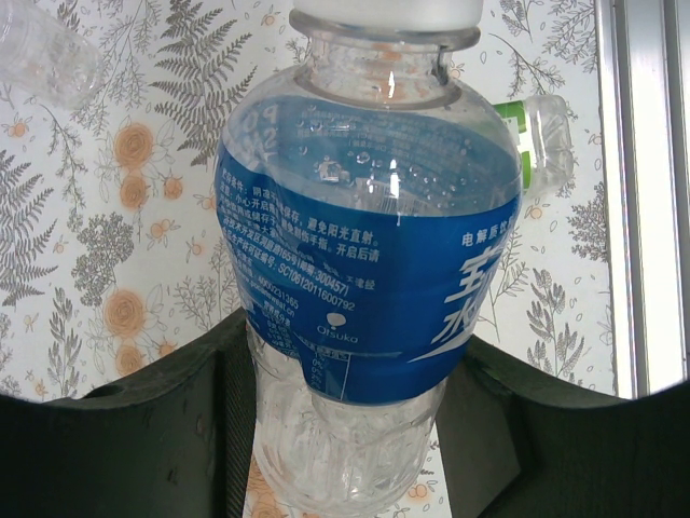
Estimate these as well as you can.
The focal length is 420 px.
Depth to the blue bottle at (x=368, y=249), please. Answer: around 6.8 cm
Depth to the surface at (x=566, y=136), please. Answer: around 24.7 cm
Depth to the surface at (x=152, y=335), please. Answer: around 35.7 cm
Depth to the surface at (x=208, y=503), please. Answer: around 9.0 cm
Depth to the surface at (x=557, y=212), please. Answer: around 29.1 cm
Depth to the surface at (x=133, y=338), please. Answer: around 36.1 cm
